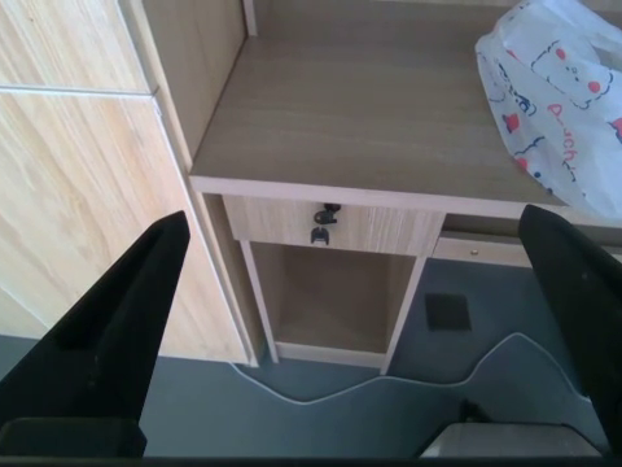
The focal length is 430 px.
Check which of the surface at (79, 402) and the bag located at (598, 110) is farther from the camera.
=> The bag located at (598, 110)
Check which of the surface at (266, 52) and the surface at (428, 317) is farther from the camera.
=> The surface at (428, 317)
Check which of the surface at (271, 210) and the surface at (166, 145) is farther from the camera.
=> The surface at (271, 210)
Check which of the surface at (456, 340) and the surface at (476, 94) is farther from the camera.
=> The surface at (456, 340)
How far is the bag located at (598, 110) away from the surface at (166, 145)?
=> 0.392 metres
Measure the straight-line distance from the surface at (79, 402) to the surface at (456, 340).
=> 1.013 metres
